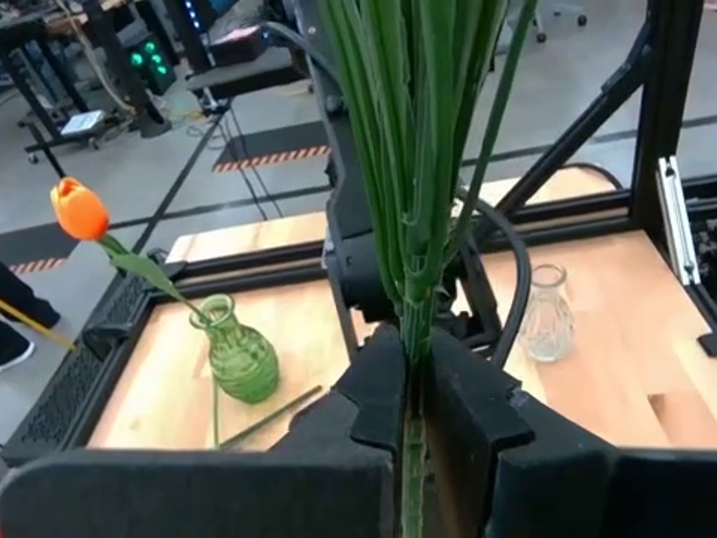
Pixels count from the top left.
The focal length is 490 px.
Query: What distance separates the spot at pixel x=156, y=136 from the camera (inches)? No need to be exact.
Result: About 152 inches.
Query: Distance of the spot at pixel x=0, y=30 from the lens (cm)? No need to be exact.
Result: Somewhere near 343 centimetres.
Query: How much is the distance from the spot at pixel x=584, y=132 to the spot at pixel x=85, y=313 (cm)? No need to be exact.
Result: Somewhere around 236 centimetres.
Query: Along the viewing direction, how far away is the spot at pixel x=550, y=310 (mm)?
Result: About 482 millimetres from the camera.
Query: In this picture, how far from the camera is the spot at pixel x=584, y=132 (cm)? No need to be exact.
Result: Maybe 56 centimetres.
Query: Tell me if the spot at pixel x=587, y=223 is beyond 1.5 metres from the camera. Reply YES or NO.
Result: NO
